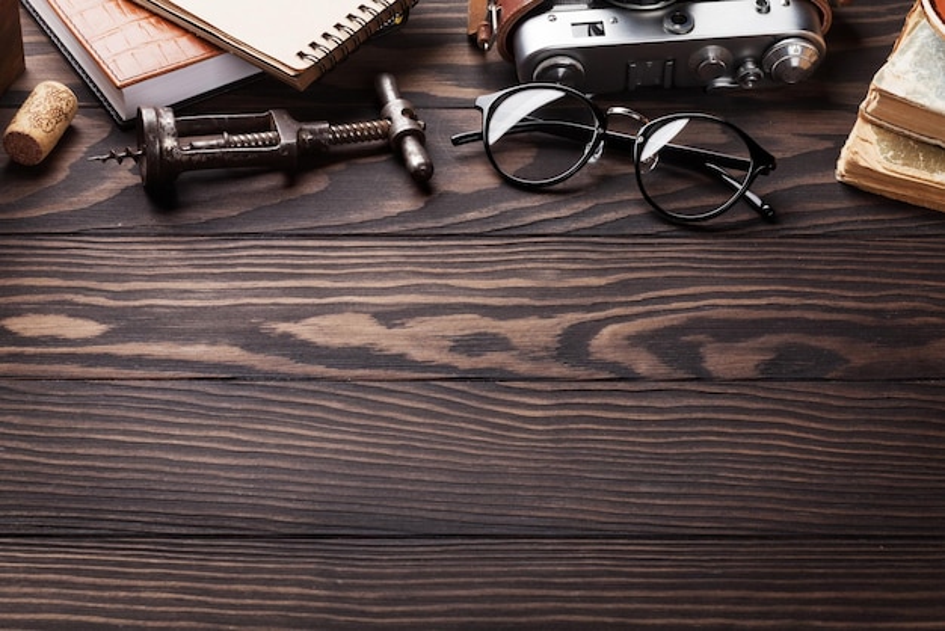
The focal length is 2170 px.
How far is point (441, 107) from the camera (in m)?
1.029
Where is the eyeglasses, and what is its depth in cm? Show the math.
Location: (657, 150)
Edges: (452, 138), (766, 174)
Span in the image = √((766 − 452)² + (174 − 138)²) = 316 px
Physical span ≈ 14.6 cm
Depth = focal length × physical span ÷ span in the image = 2170 × 14.6 ÷ 316 = 100.3 cm
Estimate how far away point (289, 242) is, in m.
0.972
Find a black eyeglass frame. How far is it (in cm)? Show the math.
Location: (637, 147)
Edges: (456, 135), (767, 174)
Span in the image = √((767 − 456)² + (174 − 135)²) = 313 px
Physical span ≈ 14.2 cm
Depth = focal length × physical span ÷ span in the image = 2170 × 14.2 ÷ 313 = 98.4 cm
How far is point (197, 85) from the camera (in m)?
1.014
